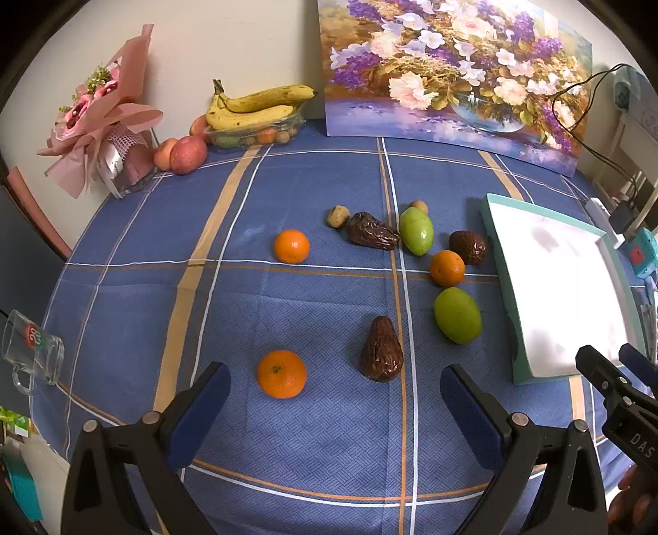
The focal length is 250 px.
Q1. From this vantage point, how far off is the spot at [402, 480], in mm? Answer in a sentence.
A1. The range from the camera to the spot at [402, 480] is 149 millimetres.

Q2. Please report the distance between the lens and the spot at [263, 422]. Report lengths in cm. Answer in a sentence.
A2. The camera is separated from the spot at [263, 422] by 17.9 centimetres.

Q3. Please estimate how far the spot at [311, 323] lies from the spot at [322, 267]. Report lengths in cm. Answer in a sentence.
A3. distance from the spot at [311, 323] to the spot at [322, 267] is roughly 6.1 centimetres

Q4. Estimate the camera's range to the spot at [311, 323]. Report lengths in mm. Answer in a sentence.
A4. The distance from the camera to the spot at [311, 323] is 222 millimetres.

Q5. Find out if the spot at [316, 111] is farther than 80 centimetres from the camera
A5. No.

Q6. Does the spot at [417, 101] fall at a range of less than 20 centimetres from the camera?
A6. No.

